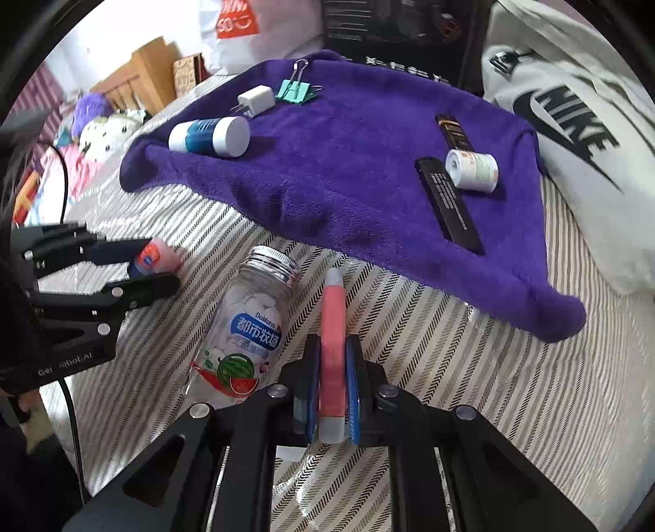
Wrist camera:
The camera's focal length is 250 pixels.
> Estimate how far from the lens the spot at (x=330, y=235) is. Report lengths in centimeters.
13.6 cm, roughly.
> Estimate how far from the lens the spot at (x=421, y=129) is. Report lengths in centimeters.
19.3 cm, roughly.
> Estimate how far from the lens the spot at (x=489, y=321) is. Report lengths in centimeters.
12.5 cm, roughly.
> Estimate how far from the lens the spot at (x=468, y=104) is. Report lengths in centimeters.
18.1 cm, roughly.
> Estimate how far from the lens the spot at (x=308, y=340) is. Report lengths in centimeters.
11.1 cm, roughly.
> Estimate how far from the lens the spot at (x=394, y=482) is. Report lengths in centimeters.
4.7 cm, roughly.
